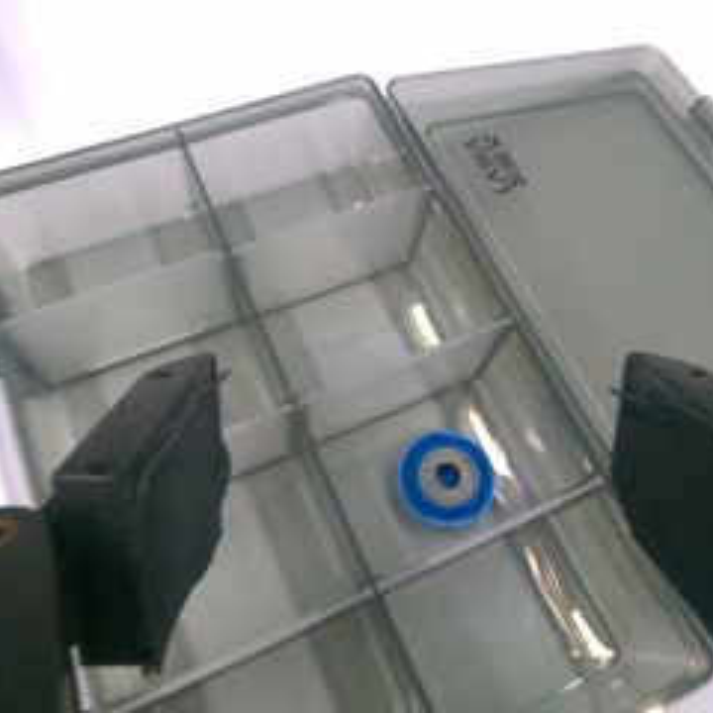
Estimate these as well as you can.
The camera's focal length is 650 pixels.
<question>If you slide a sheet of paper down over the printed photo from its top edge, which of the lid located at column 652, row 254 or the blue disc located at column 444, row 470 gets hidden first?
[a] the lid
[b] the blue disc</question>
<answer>a</answer>
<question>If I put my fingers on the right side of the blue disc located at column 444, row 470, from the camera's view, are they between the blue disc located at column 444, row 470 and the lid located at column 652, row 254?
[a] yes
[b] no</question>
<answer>a</answer>
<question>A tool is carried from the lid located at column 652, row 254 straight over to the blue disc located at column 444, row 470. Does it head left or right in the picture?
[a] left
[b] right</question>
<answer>a</answer>
